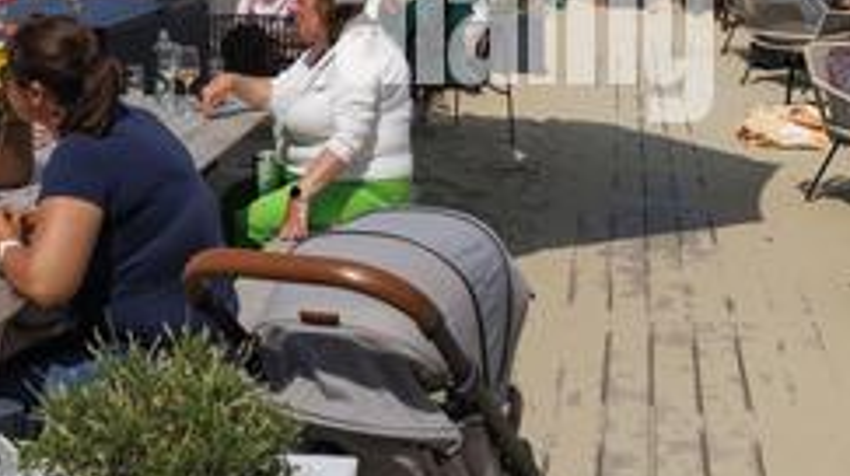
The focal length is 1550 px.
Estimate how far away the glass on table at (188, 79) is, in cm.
525.0
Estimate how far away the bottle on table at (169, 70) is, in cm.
519.5
